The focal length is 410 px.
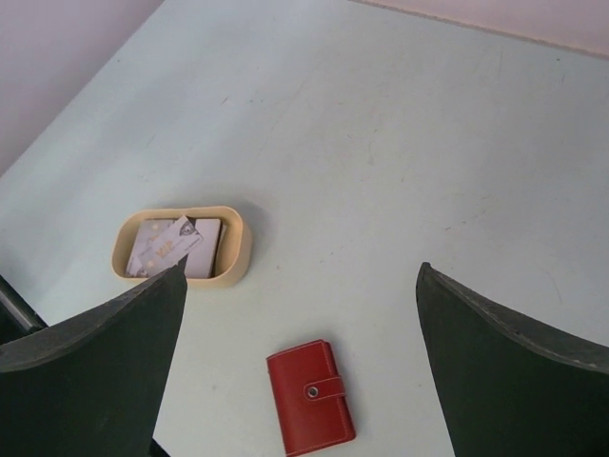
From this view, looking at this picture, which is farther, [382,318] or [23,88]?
[23,88]

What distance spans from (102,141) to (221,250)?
353 mm

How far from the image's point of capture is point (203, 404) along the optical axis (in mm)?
477

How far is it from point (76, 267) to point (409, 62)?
1.931 feet

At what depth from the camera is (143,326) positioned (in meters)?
0.108

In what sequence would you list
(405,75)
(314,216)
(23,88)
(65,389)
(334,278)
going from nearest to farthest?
(65,389) → (334,278) → (314,216) → (405,75) → (23,88)

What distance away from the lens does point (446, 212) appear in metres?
0.497

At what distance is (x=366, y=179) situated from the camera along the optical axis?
0.547 meters

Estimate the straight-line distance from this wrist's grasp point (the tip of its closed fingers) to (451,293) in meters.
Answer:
0.055

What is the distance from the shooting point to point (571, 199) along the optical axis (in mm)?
466

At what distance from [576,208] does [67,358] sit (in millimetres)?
524

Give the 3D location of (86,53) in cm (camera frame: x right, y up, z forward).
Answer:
(-44.3, 35.5, 82.6)

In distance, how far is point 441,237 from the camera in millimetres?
487

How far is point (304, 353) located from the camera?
44.6cm

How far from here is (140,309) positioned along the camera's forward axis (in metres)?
0.106

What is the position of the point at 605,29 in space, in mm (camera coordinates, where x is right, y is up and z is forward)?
(379, 251, 511)

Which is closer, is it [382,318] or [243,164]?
[382,318]

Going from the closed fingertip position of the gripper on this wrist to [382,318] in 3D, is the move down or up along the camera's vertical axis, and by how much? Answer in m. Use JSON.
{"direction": "down", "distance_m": 0.085}

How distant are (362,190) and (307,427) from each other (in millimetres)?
291

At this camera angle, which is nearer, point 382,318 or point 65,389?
point 65,389

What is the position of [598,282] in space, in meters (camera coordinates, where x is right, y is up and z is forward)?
(0.305, -0.056, 0.422)

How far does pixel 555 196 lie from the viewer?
0.472 meters

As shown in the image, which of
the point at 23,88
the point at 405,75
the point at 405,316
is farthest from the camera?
the point at 23,88

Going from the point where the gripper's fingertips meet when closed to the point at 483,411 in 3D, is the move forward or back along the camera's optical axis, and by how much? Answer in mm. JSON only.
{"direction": "back", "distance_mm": 56}

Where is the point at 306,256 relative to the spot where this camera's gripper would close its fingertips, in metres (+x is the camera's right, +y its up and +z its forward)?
(0.005, -0.019, 0.373)

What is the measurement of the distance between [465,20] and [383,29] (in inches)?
4.86

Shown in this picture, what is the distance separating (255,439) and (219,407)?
0.185 ft
